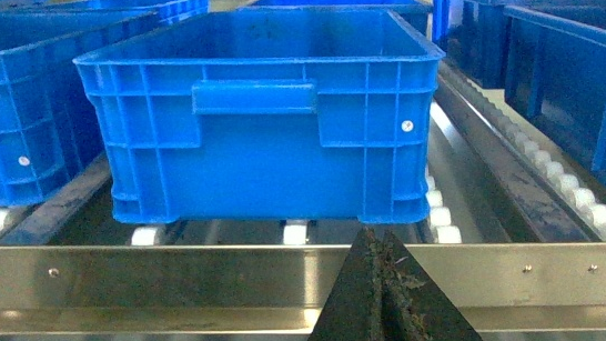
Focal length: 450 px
Operator: What forward advance puts the fingertips level with the rail at (133, 276)? Give it in centimetres. Leave out the unit.
Robot: 19.5
Operator: alignment move for the rail at (133, 276)? Give it in centimetres. Leave out the unit. Use signs: + is right and down.
Robot: [-18.0, +21.4]
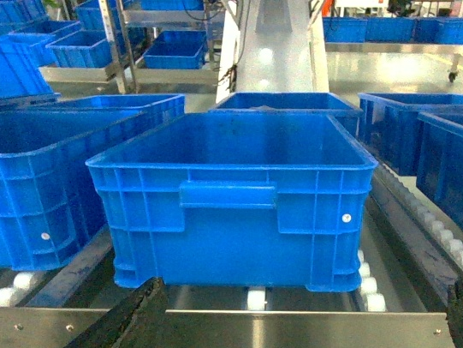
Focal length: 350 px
Operator: What forward advance puts the fingertips level with the white rollers at (370, 291)? Give it in centimetres. Leave out the unit.
Robot: 26.3
